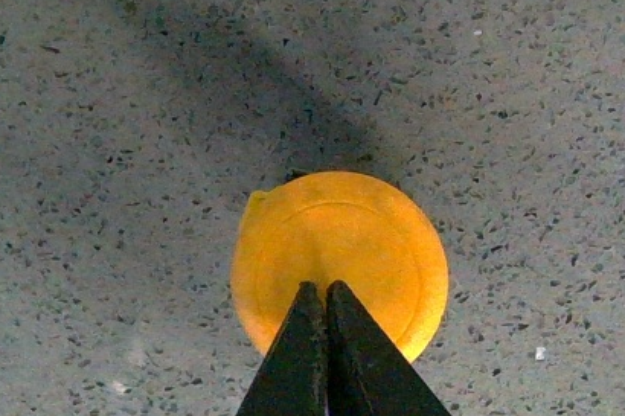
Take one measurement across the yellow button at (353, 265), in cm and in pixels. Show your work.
True size ≈ 3.6 cm
Endpoints: (234, 259), (447, 270)
Apparent size = √((447 - 234)² + (270 - 259)²) = 213 px
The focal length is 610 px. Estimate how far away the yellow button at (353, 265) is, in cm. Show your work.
Depth = focal length × true size / apparent size = 610 × 3.6 / 213 = 10.3 cm
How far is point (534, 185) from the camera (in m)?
0.165
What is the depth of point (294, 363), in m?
0.077
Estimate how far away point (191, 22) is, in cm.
17.3
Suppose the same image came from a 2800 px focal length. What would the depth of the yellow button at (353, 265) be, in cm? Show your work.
Depth = focal length × true size / apparent size = 2800 × 3.6 / 213 = 47.3 cm
